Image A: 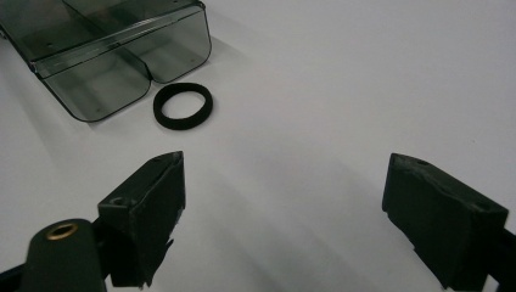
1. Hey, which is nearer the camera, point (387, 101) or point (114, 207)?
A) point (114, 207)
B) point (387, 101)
A
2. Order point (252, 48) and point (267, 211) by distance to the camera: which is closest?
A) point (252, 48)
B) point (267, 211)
B
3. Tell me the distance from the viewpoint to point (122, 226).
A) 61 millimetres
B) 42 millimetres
A
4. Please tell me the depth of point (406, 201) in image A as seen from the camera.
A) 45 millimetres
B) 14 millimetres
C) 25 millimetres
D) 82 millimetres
D
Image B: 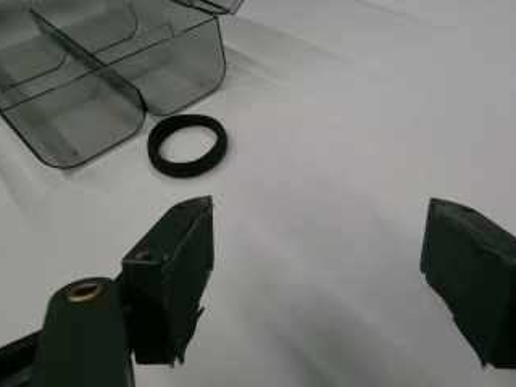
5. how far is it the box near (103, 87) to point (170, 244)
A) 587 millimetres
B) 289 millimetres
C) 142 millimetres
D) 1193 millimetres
C
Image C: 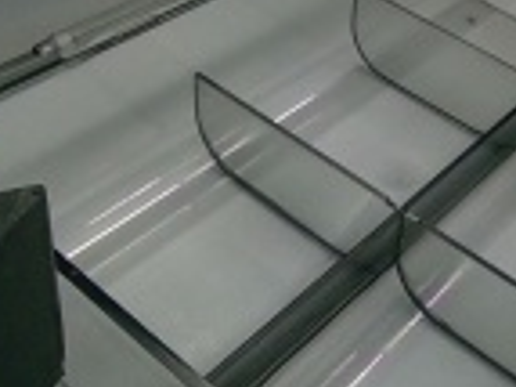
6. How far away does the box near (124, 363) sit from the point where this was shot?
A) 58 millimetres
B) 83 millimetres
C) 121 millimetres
C
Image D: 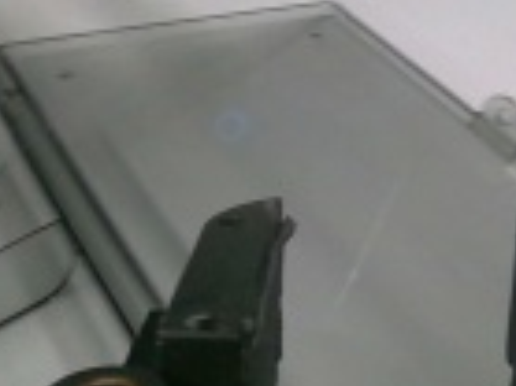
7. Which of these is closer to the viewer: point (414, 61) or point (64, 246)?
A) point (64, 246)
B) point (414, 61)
A
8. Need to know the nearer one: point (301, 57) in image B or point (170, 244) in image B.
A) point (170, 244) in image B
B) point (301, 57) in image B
A
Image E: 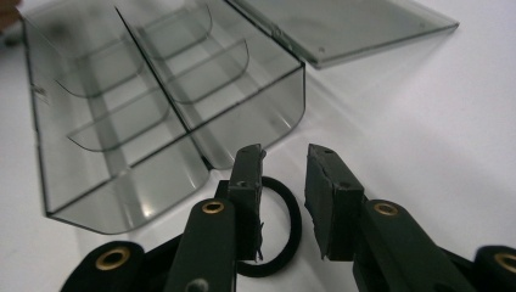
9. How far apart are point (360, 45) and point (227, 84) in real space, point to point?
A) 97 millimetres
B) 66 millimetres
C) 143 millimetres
A
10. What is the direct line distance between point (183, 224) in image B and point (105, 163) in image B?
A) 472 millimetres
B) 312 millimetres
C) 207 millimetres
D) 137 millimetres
D
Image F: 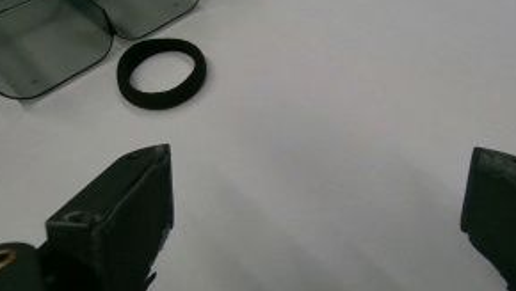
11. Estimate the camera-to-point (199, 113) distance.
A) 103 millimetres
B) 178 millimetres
B
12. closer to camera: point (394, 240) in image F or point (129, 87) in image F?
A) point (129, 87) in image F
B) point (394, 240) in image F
B
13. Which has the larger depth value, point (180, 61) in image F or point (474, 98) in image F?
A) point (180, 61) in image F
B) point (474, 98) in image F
A
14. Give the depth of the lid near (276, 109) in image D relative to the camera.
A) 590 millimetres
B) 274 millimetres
B
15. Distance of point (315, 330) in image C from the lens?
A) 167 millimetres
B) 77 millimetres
A
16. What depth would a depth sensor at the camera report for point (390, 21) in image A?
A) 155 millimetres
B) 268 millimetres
B
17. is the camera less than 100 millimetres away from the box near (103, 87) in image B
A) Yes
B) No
B
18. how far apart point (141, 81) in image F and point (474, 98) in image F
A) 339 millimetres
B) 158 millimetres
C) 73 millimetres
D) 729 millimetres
B
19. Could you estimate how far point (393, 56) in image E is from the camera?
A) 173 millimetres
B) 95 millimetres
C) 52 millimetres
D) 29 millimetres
A
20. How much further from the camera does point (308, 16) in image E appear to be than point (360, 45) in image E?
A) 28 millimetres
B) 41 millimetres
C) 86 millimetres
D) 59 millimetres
A
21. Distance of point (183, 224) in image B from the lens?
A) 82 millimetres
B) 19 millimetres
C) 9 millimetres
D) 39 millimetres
A
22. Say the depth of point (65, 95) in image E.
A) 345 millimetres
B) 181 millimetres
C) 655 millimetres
B
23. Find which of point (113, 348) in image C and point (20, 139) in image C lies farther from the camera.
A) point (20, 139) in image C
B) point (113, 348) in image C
A
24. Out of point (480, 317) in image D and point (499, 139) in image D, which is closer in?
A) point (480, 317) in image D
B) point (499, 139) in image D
A
